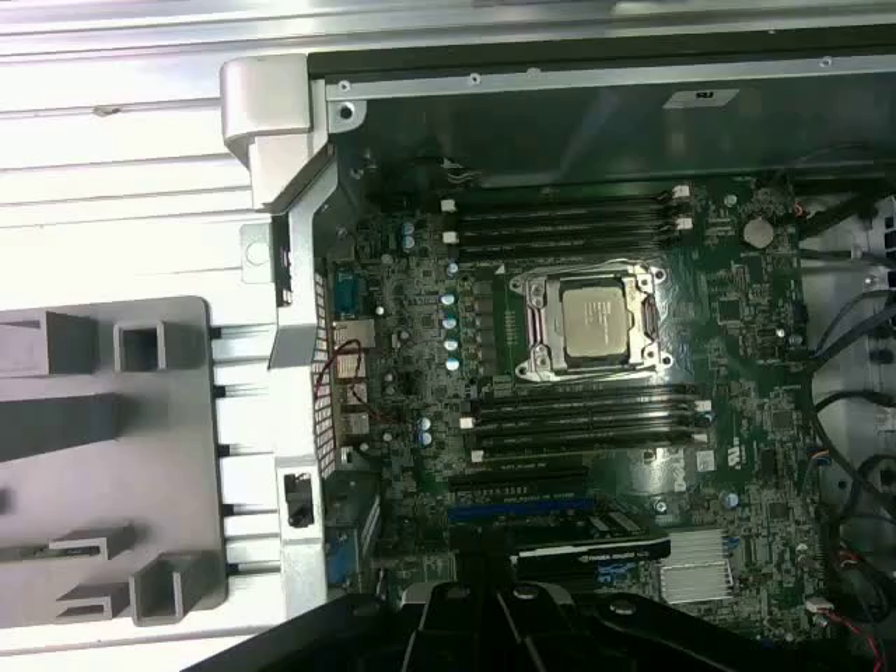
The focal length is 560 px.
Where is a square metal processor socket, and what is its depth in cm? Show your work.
Position in the image: (595, 315)
Opposite edges: (593, 287), (597, 357)
Span in the image = sqrt((597 - 593)^2 + (357 - 287)^2) = 70 px
Physical span: about 4.4 cm
Depth = focal length * physical span / span in the image = 560 * 4.4 / 70 = 35.2 cm
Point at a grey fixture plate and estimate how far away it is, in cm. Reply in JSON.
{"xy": [147, 479], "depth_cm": 36.2}
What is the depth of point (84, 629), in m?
0.364
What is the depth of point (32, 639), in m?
0.363
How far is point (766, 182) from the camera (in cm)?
36.5
